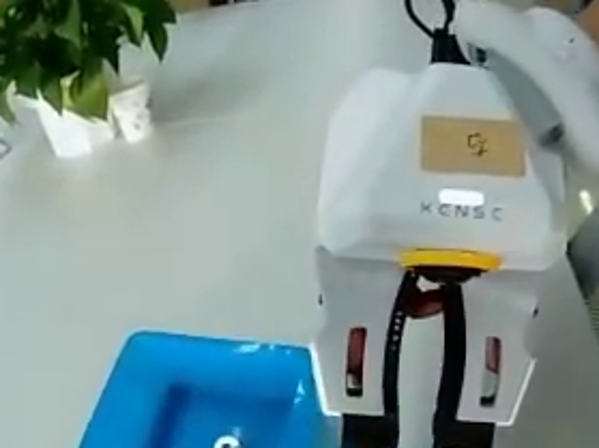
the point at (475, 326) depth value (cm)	15.2
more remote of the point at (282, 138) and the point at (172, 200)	point at (282, 138)
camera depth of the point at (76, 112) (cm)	54.2
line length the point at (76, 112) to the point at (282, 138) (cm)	28.6
